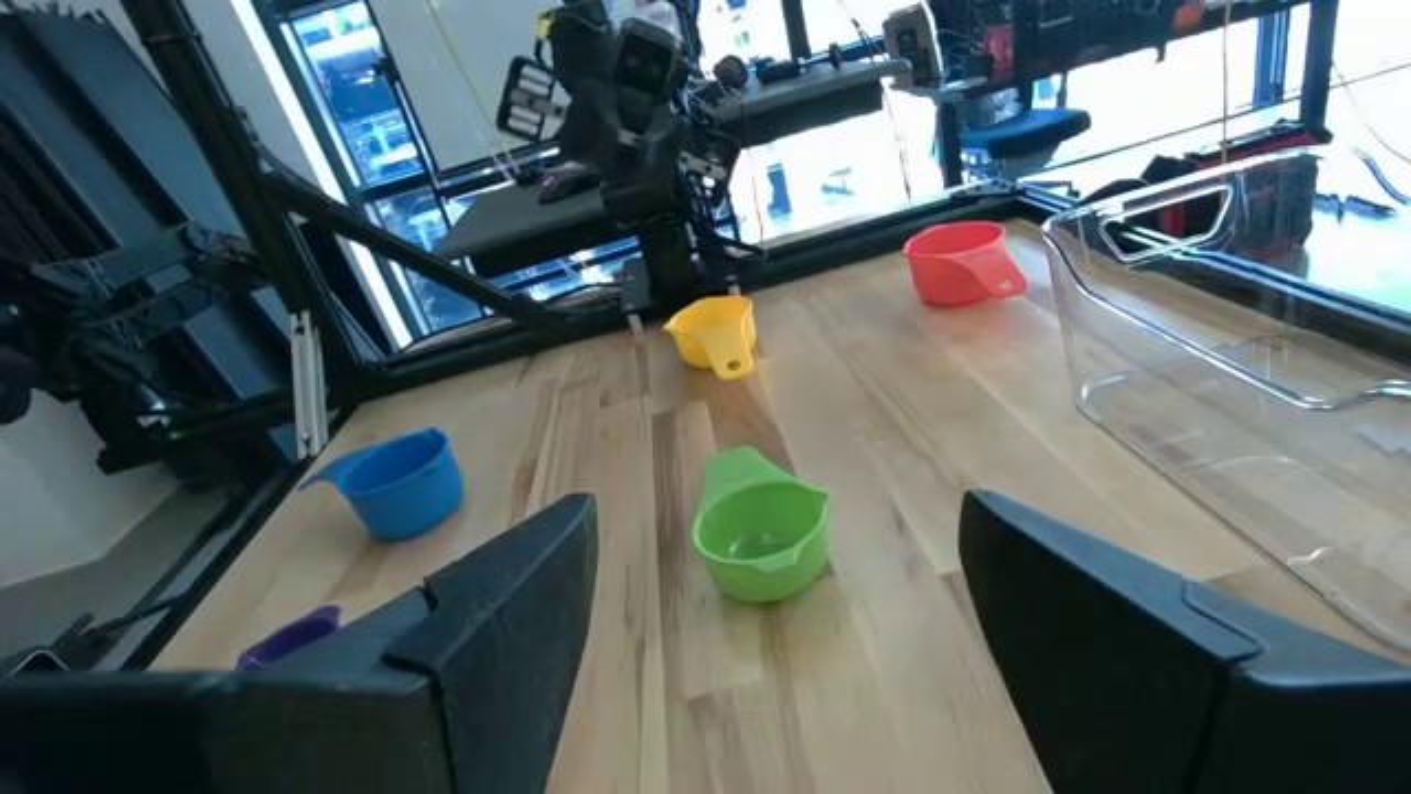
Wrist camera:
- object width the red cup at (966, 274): 0.079 m
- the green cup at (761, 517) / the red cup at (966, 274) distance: 0.310 m
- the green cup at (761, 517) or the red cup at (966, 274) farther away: The red cup
